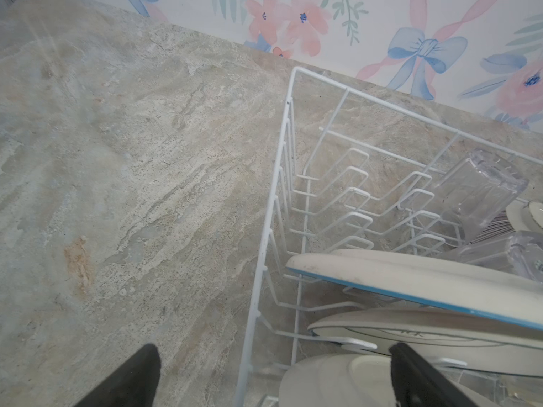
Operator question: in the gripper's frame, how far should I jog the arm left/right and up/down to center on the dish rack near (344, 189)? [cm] You'd move 10.3 centimeters right and 3.1 centimeters down.
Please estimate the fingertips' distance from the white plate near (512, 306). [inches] The white plate near (512, 306) is 4.0 inches away.
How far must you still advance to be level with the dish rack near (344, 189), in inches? 10.5 inches in the pointing direction.
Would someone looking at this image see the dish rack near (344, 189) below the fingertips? No.
